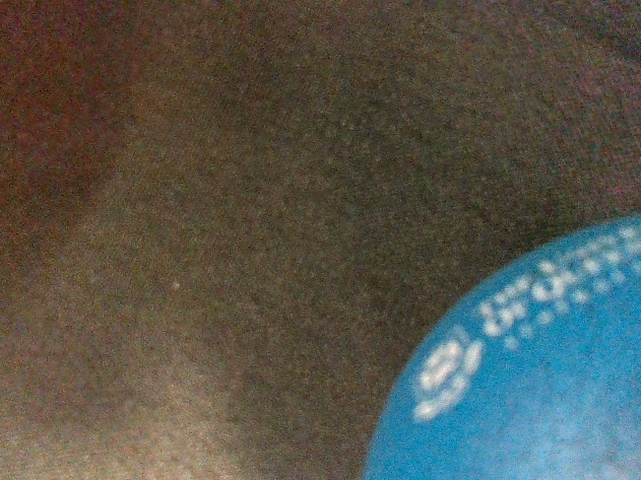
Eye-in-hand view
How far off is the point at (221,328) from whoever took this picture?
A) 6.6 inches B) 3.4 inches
B
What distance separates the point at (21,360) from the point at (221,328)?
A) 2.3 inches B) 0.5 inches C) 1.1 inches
C
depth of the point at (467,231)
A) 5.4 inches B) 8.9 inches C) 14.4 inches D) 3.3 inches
D
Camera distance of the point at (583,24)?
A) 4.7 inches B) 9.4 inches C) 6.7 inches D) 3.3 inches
D
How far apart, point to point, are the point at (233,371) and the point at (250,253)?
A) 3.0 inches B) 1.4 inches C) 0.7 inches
C
